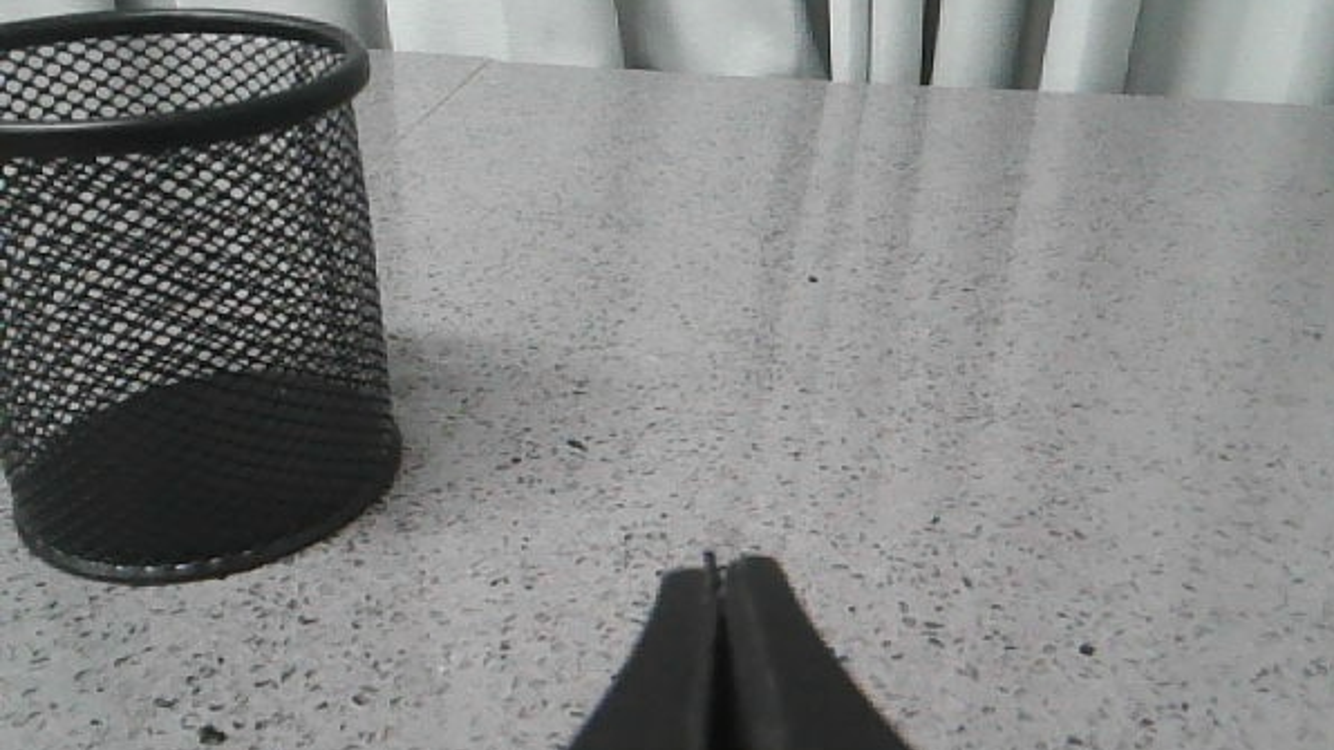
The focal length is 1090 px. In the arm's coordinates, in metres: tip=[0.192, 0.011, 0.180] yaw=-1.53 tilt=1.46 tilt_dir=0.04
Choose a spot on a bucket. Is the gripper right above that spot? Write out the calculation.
Bucket: pixel (177, 294)
Going straight down, the gripper lands: below the image
Offset right in the image ~ -0.099 m
Offset up in the image ~ 0.097 m
Image right, in the arm's axes = (cos(yaw), sin(yaw)) = (cos(-1.53), sin(-1.53)) = (0.041, -0.999)
Image up, in the arm's axes = (-sin(yaw), cos(yaw)) = (0.999, 0.041)
Move = offset right * image right + offset up * image up = -0.099 * (0.041, -0.999) + 0.097 * (0.999, 0.041) = (0.093, 0.103) m
New position = tip + move = (0.192, 0.011) + (0.093, 0.103) = (0.285, 0.114) m
Distance to move = sqrt(0.093**2 + 0.103**2) = 0.139 m
Lined up (within 0.02 m)? 0.139 >= 0.02, so no
